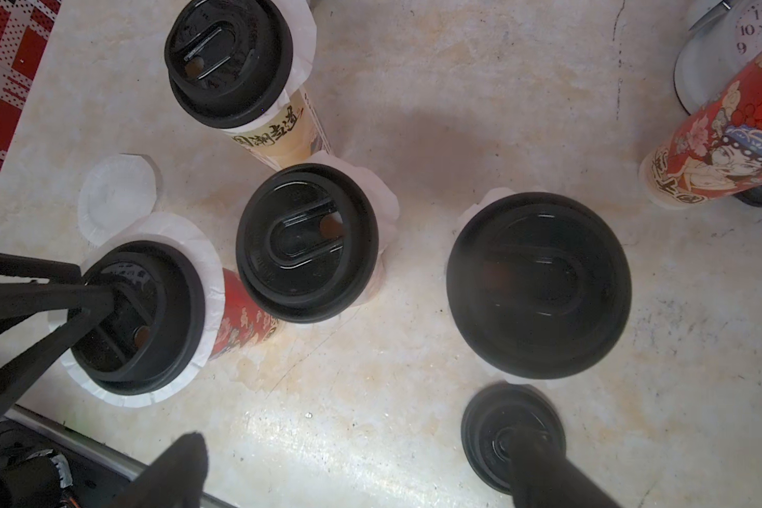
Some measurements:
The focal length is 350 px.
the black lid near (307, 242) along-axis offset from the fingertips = 4.7 in
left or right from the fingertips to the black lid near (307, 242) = Left
